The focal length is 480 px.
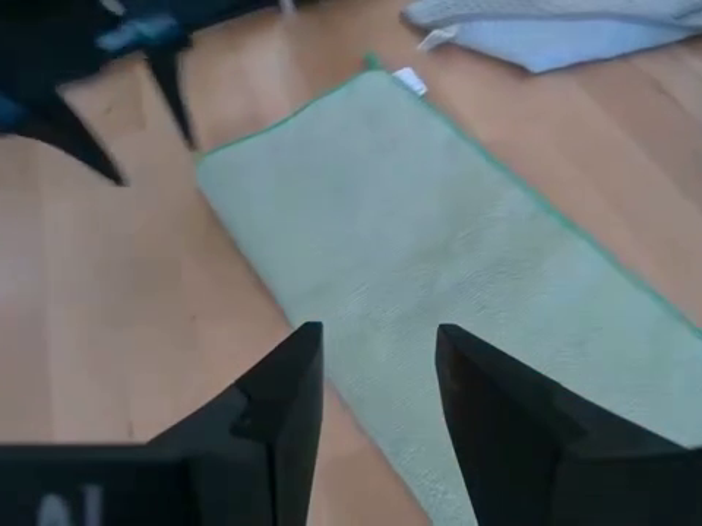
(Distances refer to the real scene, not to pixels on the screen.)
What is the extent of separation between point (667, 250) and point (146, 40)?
33.0 centimetres

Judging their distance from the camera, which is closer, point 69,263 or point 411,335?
point 411,335

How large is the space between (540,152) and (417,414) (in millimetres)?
207

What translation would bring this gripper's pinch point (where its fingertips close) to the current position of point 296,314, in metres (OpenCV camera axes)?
(-0.043, 0.014, 0.191)

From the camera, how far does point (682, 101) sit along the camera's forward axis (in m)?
0.352

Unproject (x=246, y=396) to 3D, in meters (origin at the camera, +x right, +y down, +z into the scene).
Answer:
(-0.015, 0.019, 0.068)

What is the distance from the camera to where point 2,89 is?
24.0 cm

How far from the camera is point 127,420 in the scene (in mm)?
279

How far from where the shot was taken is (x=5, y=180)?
38.8 centimetres

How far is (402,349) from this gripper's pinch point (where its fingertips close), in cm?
17.8

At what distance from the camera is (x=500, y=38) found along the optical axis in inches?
14.85

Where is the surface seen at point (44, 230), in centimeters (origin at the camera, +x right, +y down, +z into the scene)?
(-23.4, -2.5, 35.7)

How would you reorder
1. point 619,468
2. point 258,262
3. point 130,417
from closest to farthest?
point 619,468 < point 130,417 < point 258,262

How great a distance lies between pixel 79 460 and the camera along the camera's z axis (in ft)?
0.109

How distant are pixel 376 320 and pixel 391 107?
0.180 metres

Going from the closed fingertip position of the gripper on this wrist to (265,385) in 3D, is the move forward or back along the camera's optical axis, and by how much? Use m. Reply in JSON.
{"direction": "back", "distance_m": 0.037}

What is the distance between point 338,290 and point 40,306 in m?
0.210

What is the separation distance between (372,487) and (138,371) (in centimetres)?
15.9

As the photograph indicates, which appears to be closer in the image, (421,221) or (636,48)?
(421,221)

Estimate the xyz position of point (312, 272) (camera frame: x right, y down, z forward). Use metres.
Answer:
(-0.026, 0.006, 0.314)

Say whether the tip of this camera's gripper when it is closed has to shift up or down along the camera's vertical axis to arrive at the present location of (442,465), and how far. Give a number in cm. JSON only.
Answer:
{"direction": "down", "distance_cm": 8.8}

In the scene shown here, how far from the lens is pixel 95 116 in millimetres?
412

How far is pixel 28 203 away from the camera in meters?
0.372

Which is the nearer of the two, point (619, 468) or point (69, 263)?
point (619, 468)

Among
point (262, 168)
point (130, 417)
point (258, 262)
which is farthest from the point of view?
point (262, 168)

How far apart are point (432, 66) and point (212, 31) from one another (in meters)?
0.216

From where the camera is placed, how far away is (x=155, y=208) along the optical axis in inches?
13.96
